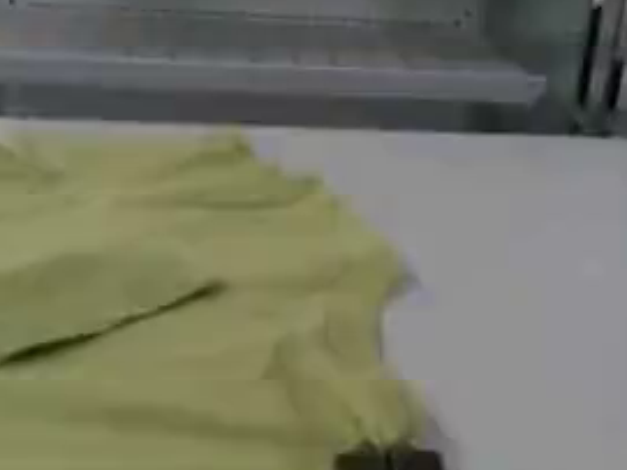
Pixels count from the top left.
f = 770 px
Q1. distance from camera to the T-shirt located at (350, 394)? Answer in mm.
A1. It's about 245 mm away.

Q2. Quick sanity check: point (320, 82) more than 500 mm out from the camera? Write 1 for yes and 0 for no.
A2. 1

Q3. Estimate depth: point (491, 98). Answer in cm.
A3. Depth: 113.3 cm.

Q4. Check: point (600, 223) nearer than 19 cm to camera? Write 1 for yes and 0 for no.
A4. 0

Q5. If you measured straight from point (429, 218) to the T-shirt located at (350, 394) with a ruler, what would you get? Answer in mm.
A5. That's roughly 193 mm.

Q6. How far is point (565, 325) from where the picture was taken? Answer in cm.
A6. About 31.4 cm.

